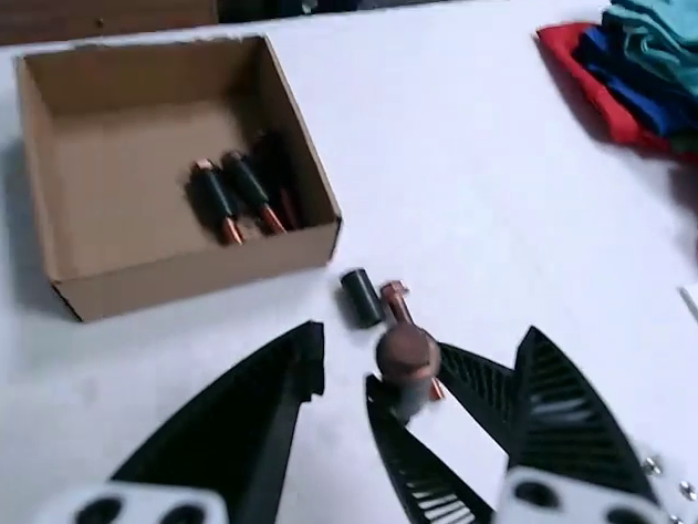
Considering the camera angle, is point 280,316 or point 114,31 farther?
point 114,31

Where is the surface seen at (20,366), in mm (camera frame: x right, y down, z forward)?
(-172, 54, 262)

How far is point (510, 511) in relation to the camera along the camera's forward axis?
0.232ft

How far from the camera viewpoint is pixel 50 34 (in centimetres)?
108.4

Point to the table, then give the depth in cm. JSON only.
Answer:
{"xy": [461, 163], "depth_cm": 38.7}

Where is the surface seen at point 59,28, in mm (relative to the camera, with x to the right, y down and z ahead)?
(-625, -504, 1081)

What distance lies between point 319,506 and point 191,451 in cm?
19.1

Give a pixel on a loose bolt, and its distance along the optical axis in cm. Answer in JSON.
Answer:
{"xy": [394, 294], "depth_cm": 30.2}

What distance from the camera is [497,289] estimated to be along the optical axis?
0.337m

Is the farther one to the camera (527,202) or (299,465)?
(527,202)

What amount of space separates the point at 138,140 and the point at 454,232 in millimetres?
225

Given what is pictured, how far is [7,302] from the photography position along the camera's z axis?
0.276m

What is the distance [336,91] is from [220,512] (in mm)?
370

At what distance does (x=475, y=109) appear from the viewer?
0.419m

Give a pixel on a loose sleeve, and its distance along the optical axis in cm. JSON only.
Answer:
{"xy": [361, 297], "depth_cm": 29.8}

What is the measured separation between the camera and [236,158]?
0.322 metres

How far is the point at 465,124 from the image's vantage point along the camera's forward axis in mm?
408

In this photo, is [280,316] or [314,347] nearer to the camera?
[314,347]

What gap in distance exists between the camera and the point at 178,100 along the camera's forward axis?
0.357 metres

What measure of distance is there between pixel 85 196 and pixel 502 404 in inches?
10.83
